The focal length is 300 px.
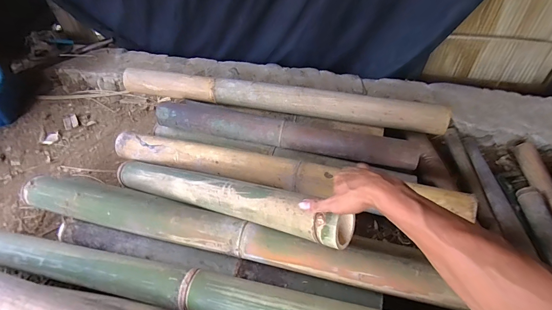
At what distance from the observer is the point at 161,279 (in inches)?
21.25

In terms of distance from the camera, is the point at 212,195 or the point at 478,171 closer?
the point at 212,195

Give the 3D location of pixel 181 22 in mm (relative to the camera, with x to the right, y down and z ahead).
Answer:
(-379, -528, 1195)

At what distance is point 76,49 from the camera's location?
1.248 metres

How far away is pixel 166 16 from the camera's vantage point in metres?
1.180

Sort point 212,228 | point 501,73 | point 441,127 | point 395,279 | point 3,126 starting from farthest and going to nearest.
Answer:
point 501,73 > point 3,126 > point 441,127 > point 212,228 > point 395,279

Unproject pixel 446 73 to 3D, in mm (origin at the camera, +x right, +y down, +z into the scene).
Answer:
(793, -378, 1397)

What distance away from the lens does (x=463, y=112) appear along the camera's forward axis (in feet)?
3.081

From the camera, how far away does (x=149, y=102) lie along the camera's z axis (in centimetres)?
106.8

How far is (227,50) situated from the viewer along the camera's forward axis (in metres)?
1.295

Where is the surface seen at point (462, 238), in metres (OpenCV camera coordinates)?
(0.192, 0.086, 0.309)

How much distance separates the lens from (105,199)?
0.634 meters

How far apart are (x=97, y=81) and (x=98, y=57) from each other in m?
0.159

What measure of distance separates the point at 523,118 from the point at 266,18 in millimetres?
915

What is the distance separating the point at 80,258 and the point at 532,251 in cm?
90.9

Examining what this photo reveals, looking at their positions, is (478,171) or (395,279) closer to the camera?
(395,279)

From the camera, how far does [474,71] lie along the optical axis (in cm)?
134.9

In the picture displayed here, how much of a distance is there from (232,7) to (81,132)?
689 millimetres

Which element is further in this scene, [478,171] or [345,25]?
[345,25]

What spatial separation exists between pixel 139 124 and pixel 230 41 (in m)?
0.531

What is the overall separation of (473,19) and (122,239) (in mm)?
1445

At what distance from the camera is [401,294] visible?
0.496 meters

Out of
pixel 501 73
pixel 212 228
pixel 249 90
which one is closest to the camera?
pixel 212 228
